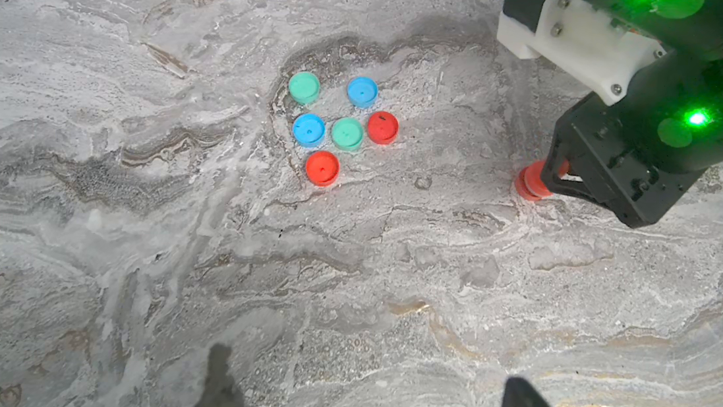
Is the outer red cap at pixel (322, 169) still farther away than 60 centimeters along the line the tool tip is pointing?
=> no
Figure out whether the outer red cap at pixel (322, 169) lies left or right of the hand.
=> Left, no doubt.
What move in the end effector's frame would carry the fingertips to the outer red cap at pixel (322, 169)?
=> It's 3.9 centimeters to the left, 8.1 centimeters down and 24.5 centimeters forward in the gripper's frame.
